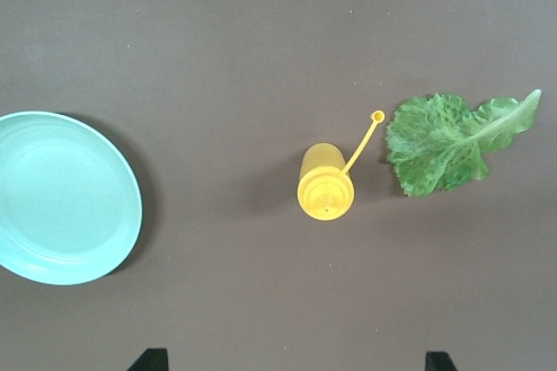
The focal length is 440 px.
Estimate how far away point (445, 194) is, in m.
0.520
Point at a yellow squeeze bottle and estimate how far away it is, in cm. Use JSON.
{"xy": [325, 190], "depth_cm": 35.8}
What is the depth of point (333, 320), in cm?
56.0
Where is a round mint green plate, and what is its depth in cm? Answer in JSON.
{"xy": [54, 200], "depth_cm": 49.6}
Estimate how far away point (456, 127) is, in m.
0.484
